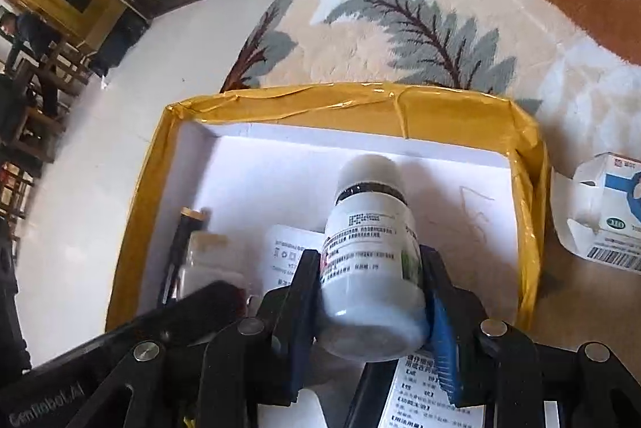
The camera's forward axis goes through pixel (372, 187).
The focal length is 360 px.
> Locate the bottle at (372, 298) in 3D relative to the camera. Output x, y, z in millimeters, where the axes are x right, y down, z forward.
(0, 33, 92)
